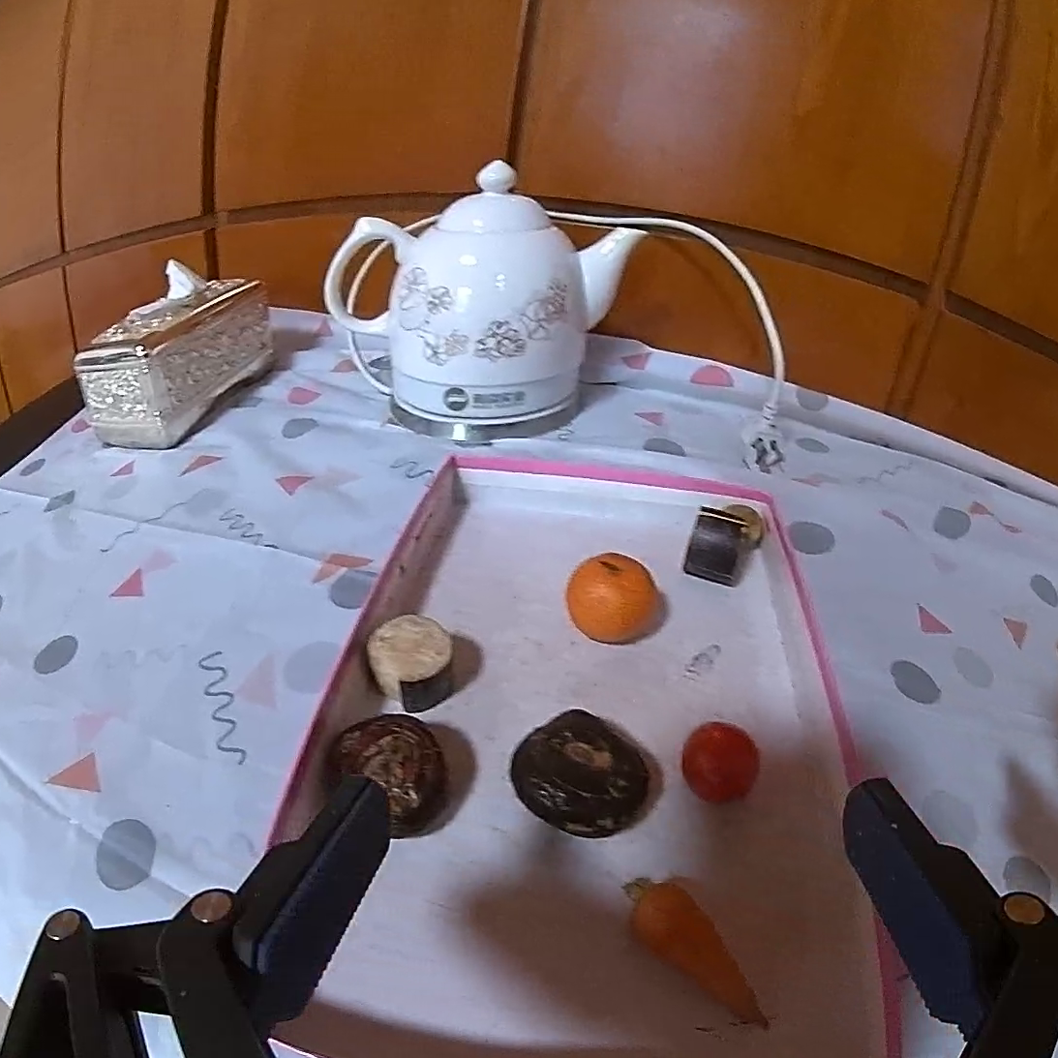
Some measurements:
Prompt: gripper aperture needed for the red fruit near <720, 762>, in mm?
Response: approximately 29mm

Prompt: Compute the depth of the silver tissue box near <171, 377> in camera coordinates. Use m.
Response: approximately 0.347m

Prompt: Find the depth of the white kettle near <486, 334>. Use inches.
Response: approximately 13.9in

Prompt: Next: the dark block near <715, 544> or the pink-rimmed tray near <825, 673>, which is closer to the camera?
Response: the pink-rimmed tray

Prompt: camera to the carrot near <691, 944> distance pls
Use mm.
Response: approximately 158mm

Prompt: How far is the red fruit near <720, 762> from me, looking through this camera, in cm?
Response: approximately 20.3cm

